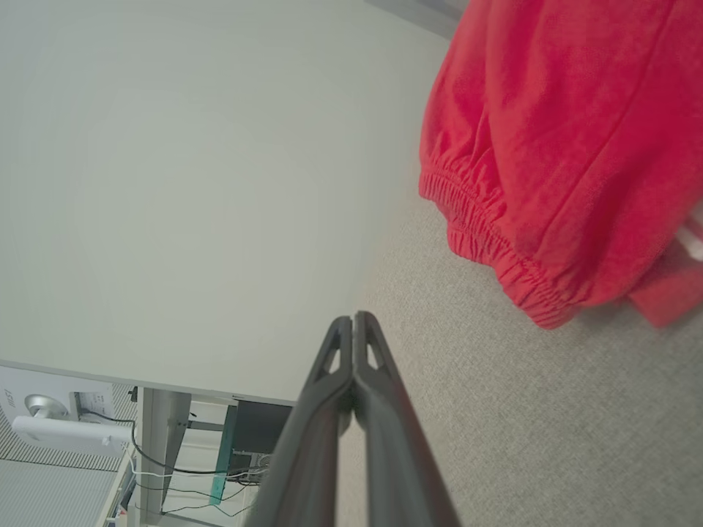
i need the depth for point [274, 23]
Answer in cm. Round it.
About 62 centimeters.
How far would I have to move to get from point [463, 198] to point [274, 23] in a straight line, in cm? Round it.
It comes to 60 centimeters.
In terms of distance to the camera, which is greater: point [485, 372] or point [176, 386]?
Point [176, 386] lies farther out.
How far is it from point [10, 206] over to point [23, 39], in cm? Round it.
About 28 centimeters.
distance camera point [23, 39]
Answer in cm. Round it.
That's 55 centimeters.
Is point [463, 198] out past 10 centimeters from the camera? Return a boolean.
True
